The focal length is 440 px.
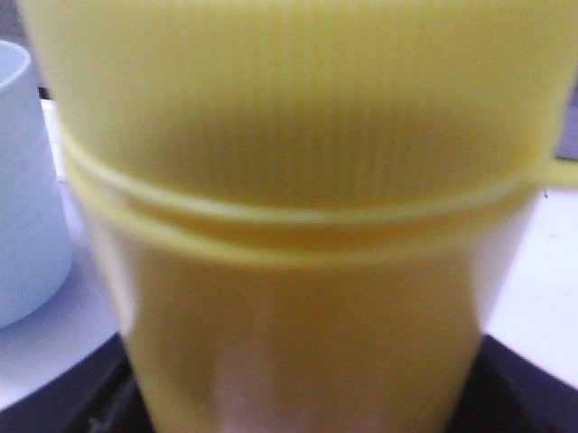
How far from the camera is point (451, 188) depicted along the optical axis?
14.8cm

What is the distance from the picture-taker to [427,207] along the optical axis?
0.469ft

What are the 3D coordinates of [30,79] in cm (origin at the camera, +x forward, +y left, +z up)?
(13.3, 7.6, 3.7)

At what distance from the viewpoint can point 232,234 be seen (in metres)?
0.102

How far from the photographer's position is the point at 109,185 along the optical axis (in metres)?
0.142

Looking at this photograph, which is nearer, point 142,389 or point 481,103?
point 142,389

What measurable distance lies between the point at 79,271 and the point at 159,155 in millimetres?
94

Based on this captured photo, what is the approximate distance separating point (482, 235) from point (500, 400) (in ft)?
0.381

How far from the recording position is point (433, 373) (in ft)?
0.245

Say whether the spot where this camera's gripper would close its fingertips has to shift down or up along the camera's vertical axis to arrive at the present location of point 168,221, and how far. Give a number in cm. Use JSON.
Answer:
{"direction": "up", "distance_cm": 2.8}

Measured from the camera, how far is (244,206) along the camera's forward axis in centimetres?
10.8

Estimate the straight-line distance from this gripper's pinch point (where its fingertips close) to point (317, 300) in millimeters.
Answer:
41

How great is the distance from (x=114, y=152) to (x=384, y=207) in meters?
0.080

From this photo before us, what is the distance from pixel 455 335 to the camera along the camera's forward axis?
0.082 m

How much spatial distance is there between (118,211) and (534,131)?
19.2 centimetres

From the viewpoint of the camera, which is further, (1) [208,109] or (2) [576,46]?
(2) [576,46]

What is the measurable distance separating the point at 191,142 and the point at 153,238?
0.025 m

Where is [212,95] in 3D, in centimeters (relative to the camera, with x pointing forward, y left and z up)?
(9.9, 1.6, 2.5)

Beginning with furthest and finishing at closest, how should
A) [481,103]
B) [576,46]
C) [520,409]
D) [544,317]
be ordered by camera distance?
[544,317] → [576,46] → [481,103] → [520,409]

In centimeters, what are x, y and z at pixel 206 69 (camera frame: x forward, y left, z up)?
(9.7, 1.7, 3.0)

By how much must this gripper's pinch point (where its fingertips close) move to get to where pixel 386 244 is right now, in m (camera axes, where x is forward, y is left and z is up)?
(0.002, -0.024, 0.022)

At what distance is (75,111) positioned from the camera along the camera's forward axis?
0.141 m

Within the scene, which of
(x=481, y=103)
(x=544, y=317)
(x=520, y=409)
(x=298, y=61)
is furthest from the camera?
(x=544, y=317)

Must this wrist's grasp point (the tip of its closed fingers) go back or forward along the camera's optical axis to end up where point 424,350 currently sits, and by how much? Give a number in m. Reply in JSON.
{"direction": "back", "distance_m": 0.038}

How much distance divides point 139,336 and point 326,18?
0.235 feet

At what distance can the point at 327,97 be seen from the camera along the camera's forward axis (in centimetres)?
9.8

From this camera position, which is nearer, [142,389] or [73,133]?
[142,389]
